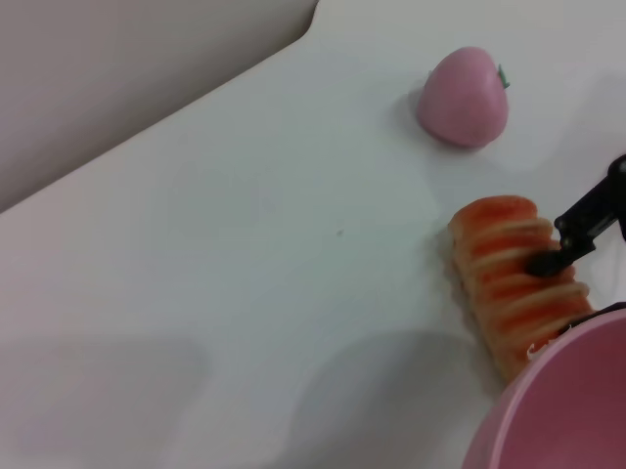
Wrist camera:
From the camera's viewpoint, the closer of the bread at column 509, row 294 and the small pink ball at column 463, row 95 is the bread.
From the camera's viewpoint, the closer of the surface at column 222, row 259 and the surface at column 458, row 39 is the surface at column 222, row 259.
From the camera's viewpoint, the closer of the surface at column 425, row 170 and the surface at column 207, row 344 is the surface at column 207, row 344.
